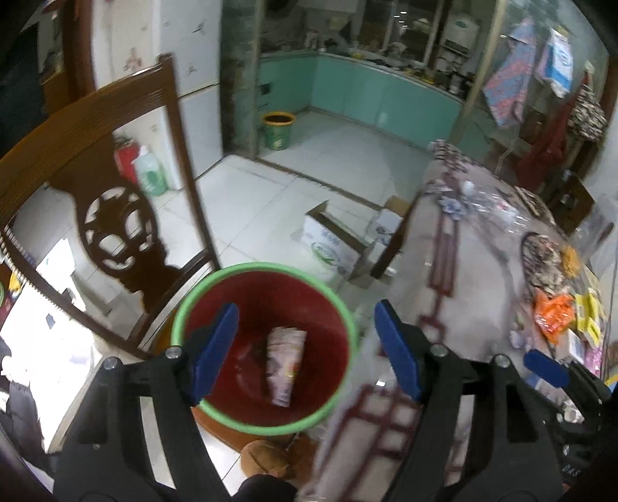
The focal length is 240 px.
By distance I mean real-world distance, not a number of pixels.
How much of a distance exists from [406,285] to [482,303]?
129mm

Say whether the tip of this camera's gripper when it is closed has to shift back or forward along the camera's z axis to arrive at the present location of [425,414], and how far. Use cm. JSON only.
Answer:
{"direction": "back", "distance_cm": 8.6}

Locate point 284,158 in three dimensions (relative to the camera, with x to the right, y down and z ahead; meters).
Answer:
(-0.181, -0.666, 1.792)

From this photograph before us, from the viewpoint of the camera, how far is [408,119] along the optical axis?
2.19 meters

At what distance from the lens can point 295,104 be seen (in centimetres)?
225.8

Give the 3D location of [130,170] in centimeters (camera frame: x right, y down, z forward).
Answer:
(-125.4, -50.5, 127.9)

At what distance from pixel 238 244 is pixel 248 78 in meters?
1.08

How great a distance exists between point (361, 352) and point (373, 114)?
2709mm

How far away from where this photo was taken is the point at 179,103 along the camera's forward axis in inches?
13.03

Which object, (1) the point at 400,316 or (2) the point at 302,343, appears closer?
(1) the point at 400,316

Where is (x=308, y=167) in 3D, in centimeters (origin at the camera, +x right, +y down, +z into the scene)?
(0.4, -56.8, 174.2)

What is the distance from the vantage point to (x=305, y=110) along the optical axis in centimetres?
254.9

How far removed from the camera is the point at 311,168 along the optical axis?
68.52 inches

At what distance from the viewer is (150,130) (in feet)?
3.56

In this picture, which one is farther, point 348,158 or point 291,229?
point 348,158

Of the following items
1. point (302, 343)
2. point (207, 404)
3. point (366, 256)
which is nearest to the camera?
point (207, 404)

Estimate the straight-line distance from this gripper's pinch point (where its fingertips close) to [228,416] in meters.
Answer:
0.22

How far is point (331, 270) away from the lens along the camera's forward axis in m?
1.19

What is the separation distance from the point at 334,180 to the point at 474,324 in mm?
1542

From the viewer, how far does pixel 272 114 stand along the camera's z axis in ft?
5.91

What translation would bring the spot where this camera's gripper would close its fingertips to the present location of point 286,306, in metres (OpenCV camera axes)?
(-0.040, 0.085, 0.299)

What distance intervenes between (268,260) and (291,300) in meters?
0.79

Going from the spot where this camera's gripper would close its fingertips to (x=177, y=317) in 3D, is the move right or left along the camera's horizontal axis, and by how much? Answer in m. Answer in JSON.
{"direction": "left", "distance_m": 0.174}

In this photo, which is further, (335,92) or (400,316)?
(335,92)

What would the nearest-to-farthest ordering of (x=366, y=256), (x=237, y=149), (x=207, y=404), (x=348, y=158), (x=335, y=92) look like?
(x=207, y=404), (x=366, y=256), (x=237, y=149), (x=348, y=158), (x=335, y=92)

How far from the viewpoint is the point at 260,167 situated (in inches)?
65.67

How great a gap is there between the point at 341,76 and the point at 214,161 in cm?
172.5
